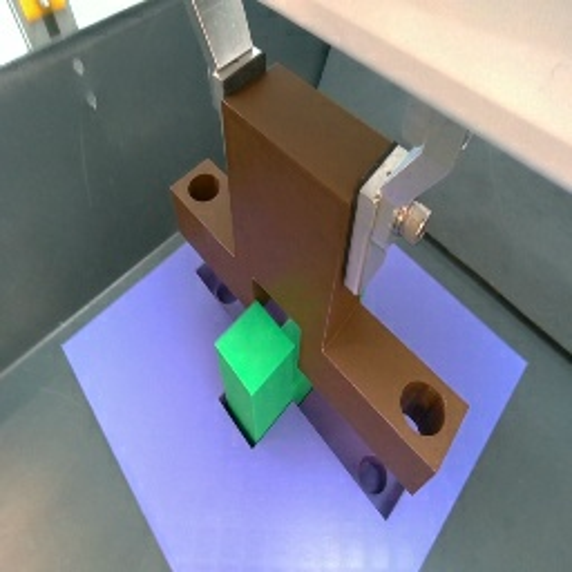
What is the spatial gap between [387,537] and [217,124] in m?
0.302

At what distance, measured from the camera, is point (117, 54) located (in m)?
0.272

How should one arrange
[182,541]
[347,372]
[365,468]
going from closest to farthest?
[347,372] < [182,541] < [365,468]

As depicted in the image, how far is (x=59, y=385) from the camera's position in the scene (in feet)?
0.920

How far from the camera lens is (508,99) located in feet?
0.202

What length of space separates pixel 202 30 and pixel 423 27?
0.084 metres

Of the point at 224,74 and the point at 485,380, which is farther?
the point at 485,380

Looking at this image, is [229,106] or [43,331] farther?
[43,331]

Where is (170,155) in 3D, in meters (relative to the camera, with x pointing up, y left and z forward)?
(0.092, 0.103, 0.328)

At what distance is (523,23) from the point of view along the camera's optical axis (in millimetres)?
58

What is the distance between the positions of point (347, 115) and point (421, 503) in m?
0.166

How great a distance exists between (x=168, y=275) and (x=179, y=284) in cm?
1.1

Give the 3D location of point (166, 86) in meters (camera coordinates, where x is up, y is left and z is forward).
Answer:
(0.131, 0.099, 0.304)

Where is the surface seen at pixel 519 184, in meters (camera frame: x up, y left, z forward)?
(0.068, -0.214, 0.308)

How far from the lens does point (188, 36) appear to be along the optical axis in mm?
302

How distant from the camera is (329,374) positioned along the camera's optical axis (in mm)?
164

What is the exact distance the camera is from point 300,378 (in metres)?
0.214

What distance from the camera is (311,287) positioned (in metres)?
0.141

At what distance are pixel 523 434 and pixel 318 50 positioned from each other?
0.349m

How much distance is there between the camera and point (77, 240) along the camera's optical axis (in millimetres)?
294

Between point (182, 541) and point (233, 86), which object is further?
point (182, 541)

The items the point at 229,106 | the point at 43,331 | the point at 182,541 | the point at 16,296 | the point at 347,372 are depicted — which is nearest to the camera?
the point at 229,106

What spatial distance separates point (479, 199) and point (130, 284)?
1.093ft
